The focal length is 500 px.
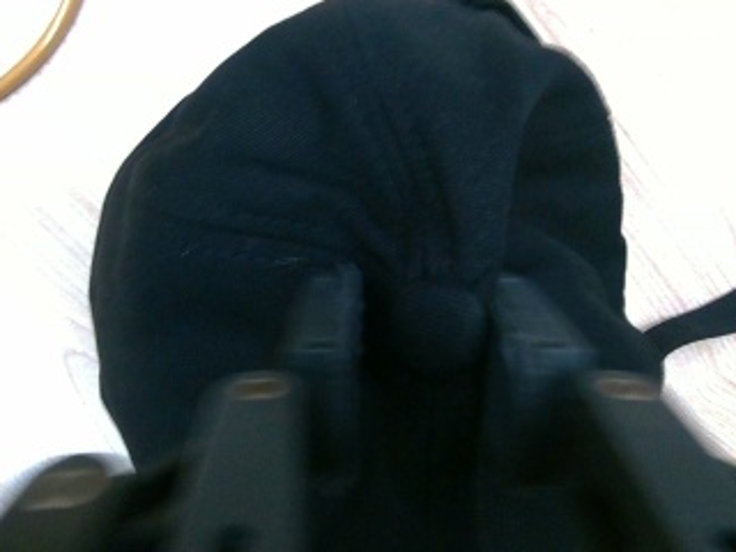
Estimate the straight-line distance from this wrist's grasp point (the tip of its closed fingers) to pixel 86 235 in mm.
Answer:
136

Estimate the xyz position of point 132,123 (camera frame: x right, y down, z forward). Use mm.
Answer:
(-88, -57, 186)

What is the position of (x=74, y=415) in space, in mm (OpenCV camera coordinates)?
(-107, 51, 183)

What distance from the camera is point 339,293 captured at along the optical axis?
92 mm

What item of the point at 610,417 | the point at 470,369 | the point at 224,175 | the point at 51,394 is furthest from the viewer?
the point at 51,394

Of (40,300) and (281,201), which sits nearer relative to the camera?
(281,201)

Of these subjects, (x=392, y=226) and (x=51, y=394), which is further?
(x=51, y=394)

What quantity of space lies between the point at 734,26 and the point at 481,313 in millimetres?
208

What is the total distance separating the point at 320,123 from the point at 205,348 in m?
0.056

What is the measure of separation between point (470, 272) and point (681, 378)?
0.160 meters

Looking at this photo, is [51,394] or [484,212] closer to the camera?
[484,212]

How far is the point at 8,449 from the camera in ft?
0.595

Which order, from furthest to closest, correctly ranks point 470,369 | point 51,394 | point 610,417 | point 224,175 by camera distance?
point 51,394
point 224,175
point 470,369
point 610,417

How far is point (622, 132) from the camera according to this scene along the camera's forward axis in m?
0.200

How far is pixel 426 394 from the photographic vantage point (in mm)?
90

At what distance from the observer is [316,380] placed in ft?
0.244

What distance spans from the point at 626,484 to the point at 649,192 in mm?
179

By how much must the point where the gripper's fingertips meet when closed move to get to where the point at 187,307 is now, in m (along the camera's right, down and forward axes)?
(-0.051, 0.001, 0.002)

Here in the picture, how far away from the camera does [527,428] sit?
0.074 metres

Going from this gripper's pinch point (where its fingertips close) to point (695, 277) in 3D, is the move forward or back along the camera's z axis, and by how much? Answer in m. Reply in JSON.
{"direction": "forward", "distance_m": 0.089}

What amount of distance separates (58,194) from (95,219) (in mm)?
16

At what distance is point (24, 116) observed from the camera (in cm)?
18.3

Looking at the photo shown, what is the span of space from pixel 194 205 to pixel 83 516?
2.80 inches

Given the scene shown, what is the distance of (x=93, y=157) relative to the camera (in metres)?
0.185

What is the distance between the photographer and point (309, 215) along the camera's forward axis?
105 millimetres

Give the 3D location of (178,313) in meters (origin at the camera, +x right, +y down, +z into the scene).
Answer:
(-0.044, 0.009, 0.116)

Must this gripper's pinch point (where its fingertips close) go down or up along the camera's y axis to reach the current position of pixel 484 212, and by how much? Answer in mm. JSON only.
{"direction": "up", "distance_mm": 18}
